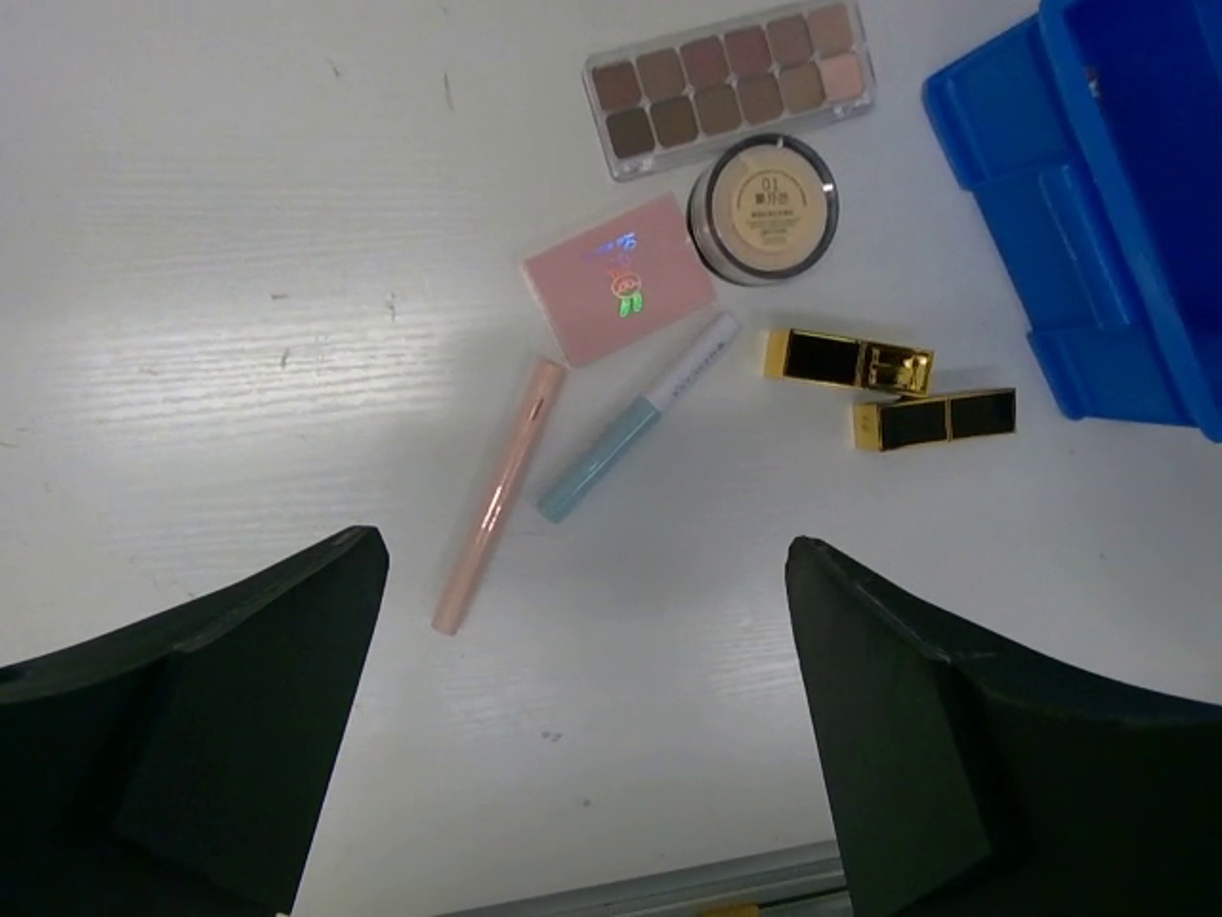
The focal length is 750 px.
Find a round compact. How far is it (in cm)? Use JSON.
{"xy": [766, 205], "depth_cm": 32.2}
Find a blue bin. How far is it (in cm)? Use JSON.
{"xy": [1079, 125], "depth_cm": 28.4}
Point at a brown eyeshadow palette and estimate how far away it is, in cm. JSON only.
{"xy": [676, 96], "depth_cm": 33.0}
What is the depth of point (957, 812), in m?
0.078
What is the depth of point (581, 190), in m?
0.330
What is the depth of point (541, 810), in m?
0.363
